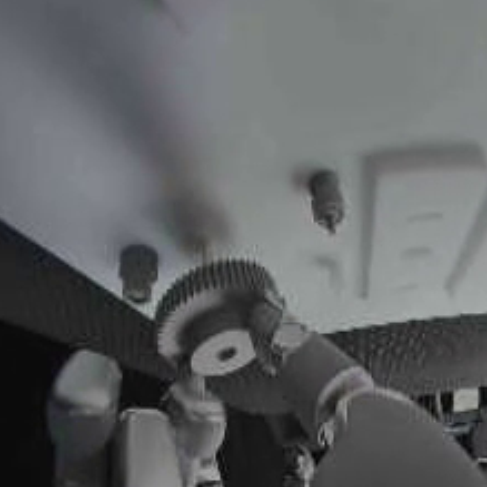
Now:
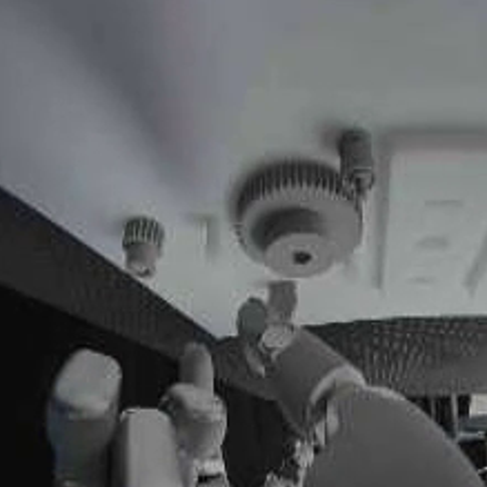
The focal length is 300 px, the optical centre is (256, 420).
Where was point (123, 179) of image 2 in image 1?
[121, 210]
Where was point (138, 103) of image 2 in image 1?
[139, 138]
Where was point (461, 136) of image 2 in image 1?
[438, 156]
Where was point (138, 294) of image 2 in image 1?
[133, 320]
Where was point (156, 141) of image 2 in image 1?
[155, 173]
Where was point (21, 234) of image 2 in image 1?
[16, 266]
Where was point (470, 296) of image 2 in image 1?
[450, 298]
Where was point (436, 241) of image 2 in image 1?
[417, 251]
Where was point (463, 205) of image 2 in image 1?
[441, 218]
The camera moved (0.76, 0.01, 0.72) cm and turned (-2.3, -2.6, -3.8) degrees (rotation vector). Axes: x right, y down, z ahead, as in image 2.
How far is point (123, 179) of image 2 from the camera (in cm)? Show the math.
In image 1: (121, 210)
Lens distortion: too large to triangulate
Depth by eye ≈ 10.7 cm
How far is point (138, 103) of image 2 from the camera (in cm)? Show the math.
In image 1: (139, 138)
Lens distortion: too large to triangulate
Depth by eye ≈ 7.5 cm
